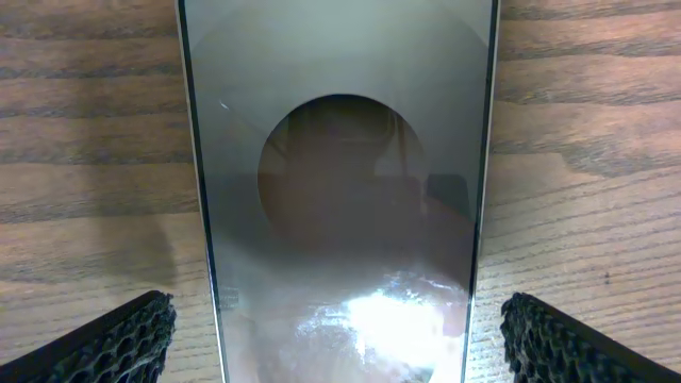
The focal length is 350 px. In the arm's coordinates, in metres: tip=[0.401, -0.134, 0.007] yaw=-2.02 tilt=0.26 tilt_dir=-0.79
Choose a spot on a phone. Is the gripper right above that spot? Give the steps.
Phone: pixel (341, 345)
Spot straight below the gripper: (336, 293)
Gap right in the picture: about 0.001 m
Gap up in the picture: about -0.018 m
Picture right, in the arm's axes = (cos(yaw), sin(yaw)) = (cos(-2.02), sin(-2.02)) = (-0.434, -0.901)
Picture up, in the arm's axes = (-sin(yaw), cos(yaw)) = (0.901, -0.434)
Move = gap right * picture right + gap up * picture up = 0.001 * (-0.434, -0.901) + (-0.018) * (0.901, -0.434) = (-0.017, 0.007) m
New position = tip + move = (0.401, -0.134) + (-0.017, 0.007) = (0.384, -0.127) m
Distance to move = sqrt((-0.017)^2 + 0.007^2) = 0.018 m
Lined up (within 0.02 m)? 0.018 < 0.02, so yes
